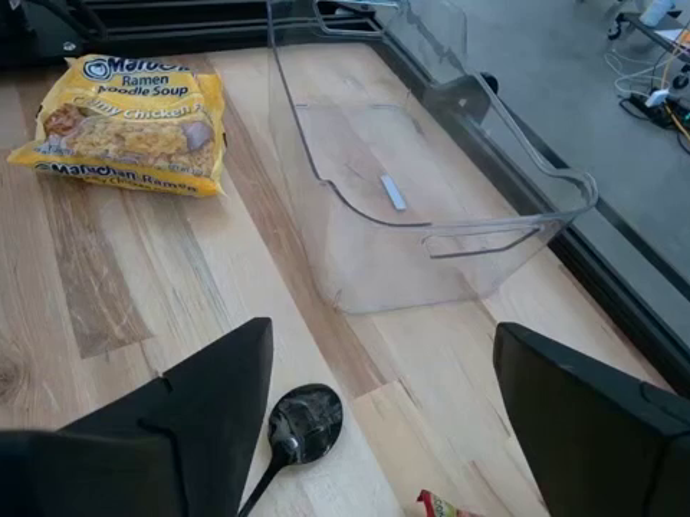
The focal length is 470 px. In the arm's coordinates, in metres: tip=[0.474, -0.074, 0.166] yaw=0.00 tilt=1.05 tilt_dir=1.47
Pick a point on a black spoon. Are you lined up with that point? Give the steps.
Black spoon: at (305, 418)
Spot straight below the gripper: (300, 504)
Offset right in the image ≈ -0.001 m
Offset up in the image ≈ 0.042 m
Image right, in the arm's axes = (cos(yaw), sin(yaw)) = (cos(0.00), sin(0.00)) = (1.000, 0.000)
Image up, in the arm's axes = (-sin(yaw), cos(yaw)) = (0.000, 1.000)
Move = offset right * image right + offset up * image up = -0.001 * (1.000, 0.000) + 0.042 * (0.000, 1.000) = (-0.001, 0.042) m
Target = tip + move = (0.474, -0.074) + (-0.001, 0.042) = (0.473, -0.032) m
Length of the move = sqrt((-0.001)^2 + 0.042^2) = 0.042 m
Lined up (within 0.02 m)? 0.042 >= 0.02, so no
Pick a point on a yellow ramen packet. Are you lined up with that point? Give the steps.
Yellow ramen packet: at (130, 131)
Spot straight below the gripper: (300, 504)
Offset right in the image ≈ -0.138 m
Offset up in the image ≈ 0.216 m
Image right, in the arm's axes = (cos(yaw), sin(yaw)) = (cos(0.00), sin(0.00)) = (1.000, 0.000)
Image up, in the arm's axes = (-sin(yaw), cos(yaw)) = (0.000, 1.000)
Move = offset right * image right + offset up * image up = -0.138 * (1.000, 0.000) + 0.216 * (0.000, 1.000) = (-0.138, 0.216) m
Target = tip + move = (0.474, -0.074) + (-0.138, 0.216) = (0.336, 0.142) m
Length of the move = sqrt((-0.138)^2 + 0.216^2) = 0.256 m
Lined up (within 0.02 m)? 0.256 >= 0.02, so no
